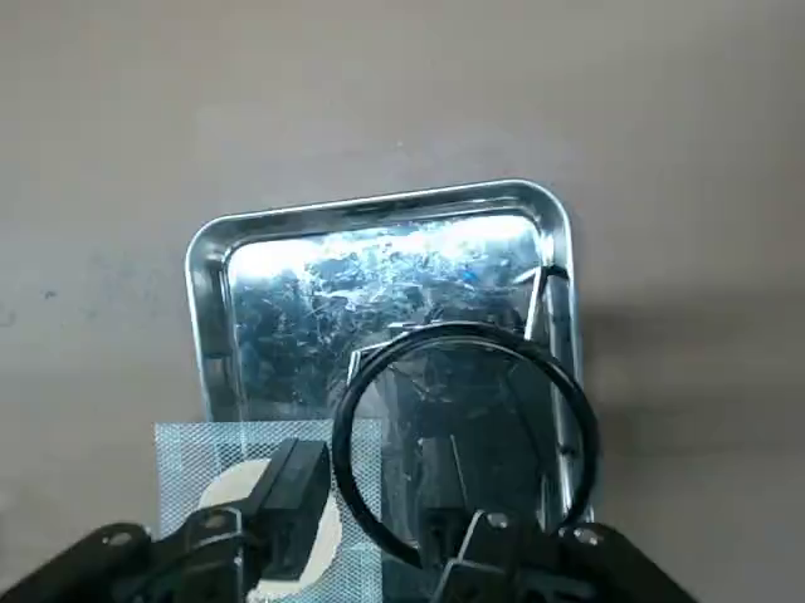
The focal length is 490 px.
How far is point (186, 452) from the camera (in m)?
0.267
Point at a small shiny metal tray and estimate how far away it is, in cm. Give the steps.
Position in the image: (297, 288)
Edges: (192, 327), (573, 277)
Apparent size = √((573 − 192)² + (327 − 277)²) = 384 px
Real size ≈ 20.5 cm
Distance from the camera = focal length × real size ÷ apparent size = 490 × 20.5 ÷ 384 = 26.2 cm
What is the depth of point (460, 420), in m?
0.270
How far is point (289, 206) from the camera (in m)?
0.276
